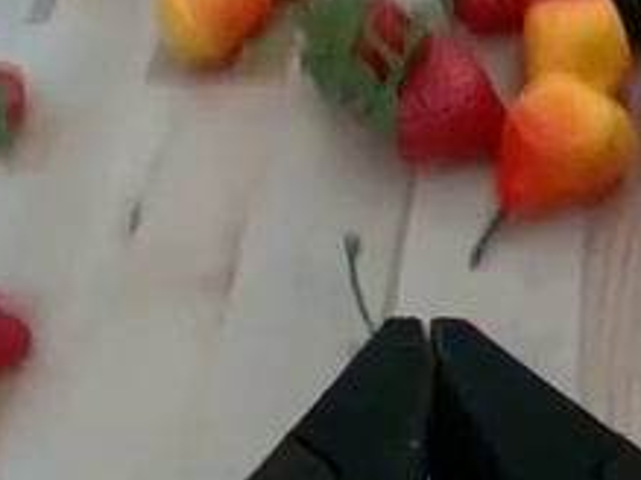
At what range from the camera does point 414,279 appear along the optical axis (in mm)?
236

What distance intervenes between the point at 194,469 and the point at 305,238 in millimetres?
65

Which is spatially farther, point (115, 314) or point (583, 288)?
point (115, 314)

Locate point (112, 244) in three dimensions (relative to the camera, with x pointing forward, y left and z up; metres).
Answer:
(0.263, 0.057, -0.001)

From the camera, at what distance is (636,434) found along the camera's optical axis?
0.668 ft

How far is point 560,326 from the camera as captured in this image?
0.723 ft

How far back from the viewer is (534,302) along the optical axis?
0.738ft

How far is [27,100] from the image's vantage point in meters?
0.301

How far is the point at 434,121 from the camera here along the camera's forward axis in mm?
233

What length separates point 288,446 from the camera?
0.074 meters

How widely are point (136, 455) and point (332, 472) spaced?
0.556ft

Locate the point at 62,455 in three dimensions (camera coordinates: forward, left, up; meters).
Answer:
(0.232, 0.062, -0.052)

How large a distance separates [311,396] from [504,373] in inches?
5.53

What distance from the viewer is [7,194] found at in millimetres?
282

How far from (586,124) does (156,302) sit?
117 millimetres

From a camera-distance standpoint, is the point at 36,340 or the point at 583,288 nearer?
the point at 583,288

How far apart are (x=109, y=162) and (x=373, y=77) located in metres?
0.085

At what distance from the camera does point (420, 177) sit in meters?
0.251

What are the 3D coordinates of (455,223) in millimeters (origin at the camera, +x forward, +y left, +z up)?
(241, -34, 4)
